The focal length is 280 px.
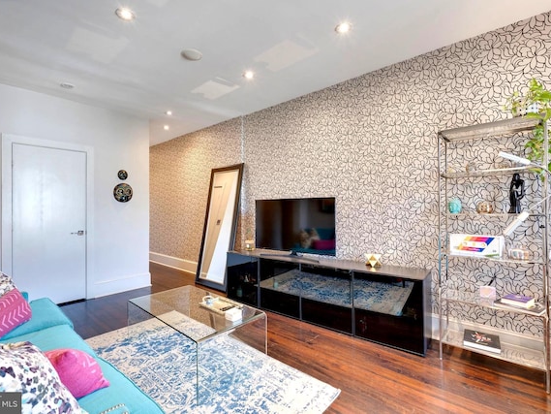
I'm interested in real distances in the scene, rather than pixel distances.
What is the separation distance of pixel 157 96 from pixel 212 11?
6.11ft

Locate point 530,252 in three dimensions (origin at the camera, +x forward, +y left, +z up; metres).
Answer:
(2.34, -2.04, -0.37)

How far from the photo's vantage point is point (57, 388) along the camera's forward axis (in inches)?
33.1

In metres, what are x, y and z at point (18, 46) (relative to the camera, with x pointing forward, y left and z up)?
(2.47, 2.36, 1.48)

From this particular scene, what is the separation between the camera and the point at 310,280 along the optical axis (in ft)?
10.6

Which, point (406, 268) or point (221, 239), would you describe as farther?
point (221, 239)

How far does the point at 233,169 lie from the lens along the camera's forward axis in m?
4.62

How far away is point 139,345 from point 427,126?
3424 mm

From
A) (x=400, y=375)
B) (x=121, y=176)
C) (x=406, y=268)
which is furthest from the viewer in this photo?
(x=121, y=176)

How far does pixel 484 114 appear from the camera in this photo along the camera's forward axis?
252 centimetres

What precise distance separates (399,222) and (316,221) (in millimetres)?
893

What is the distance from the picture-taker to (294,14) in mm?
2181

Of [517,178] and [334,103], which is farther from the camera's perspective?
[334,103]

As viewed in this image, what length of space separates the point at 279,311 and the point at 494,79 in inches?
123

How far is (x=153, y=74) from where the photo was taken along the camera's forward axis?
10.0 feet

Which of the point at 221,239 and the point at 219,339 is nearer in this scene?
the point at 219,339

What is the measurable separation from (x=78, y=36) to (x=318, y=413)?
3.43 m

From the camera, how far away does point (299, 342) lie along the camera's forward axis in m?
2.67

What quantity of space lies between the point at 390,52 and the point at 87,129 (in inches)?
158

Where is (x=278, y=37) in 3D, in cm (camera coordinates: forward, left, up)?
(246, -2, 149)

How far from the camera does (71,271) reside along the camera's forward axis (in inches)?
147

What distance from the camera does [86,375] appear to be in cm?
119

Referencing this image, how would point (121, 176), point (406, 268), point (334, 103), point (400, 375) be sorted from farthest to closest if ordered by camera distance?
point (121, 176)
point (334, 103)
point (406, 268)
point (400, 375)
